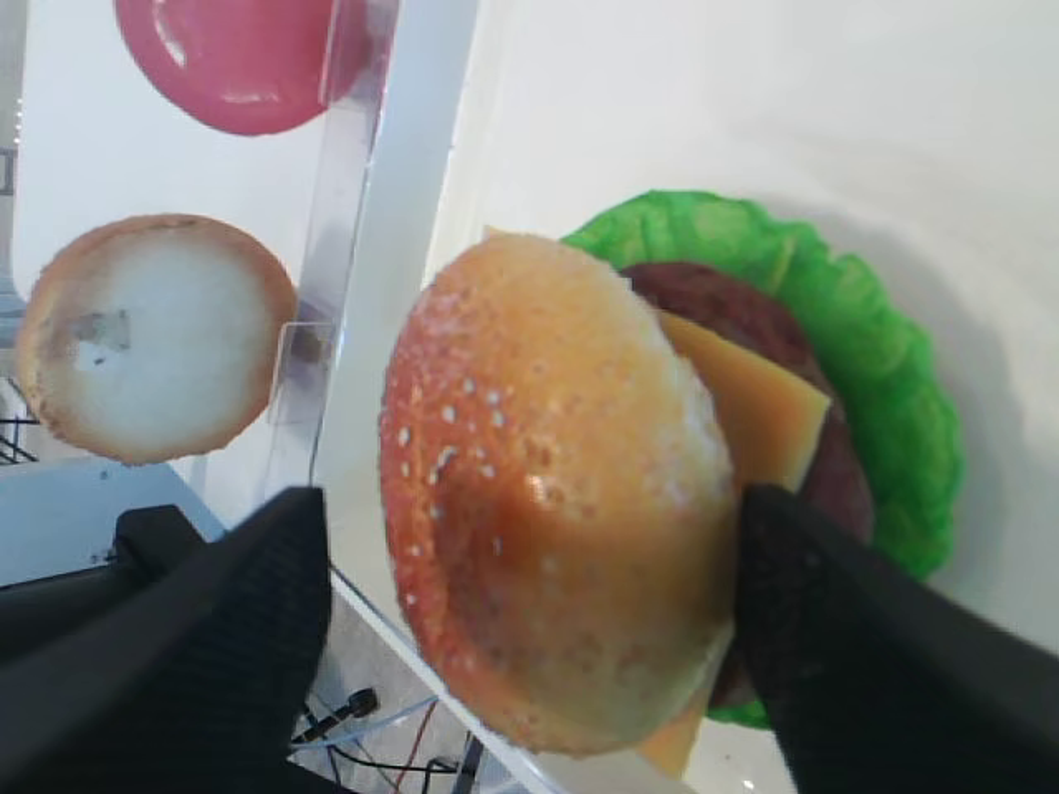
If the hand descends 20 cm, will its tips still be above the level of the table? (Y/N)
N.
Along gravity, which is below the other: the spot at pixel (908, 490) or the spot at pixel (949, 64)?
The spot at pixel (949, 64).
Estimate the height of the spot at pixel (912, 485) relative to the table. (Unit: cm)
2.7 cm.
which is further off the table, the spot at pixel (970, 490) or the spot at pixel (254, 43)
The spot at pixel (254, 43).
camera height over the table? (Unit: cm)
17.9 cm.
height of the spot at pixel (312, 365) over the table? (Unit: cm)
2.3 cm.
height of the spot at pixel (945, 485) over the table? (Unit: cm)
2.6 cm.
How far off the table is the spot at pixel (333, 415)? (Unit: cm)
2.2 cm.
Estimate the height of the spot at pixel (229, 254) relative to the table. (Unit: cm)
4.2 cm.
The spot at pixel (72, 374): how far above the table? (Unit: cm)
9.1 cm.
